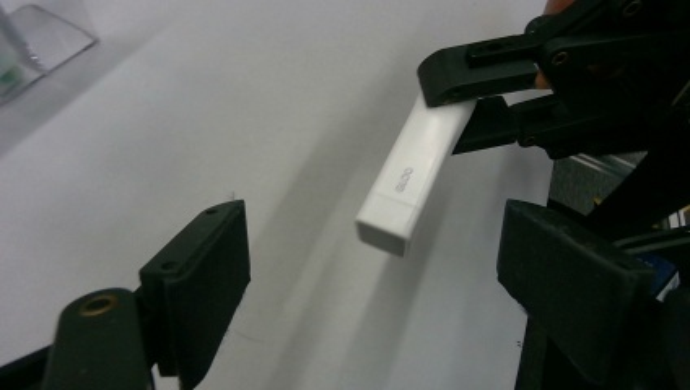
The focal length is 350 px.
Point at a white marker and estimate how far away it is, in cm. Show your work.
Pixel: (435, 125)
Endpoints: (387, 156), (434, 178)
Span in pixels = √((434 − 387)² + (178 − 156)²) = 52 px
True span ≈ 1.8 cm
Distance = focal length × true span ÷ span in pixels = 350 × 1.8 ÷ 52 = 12.1 cm
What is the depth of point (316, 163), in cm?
21.7
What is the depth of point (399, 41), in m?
0.291
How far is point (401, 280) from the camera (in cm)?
18.9
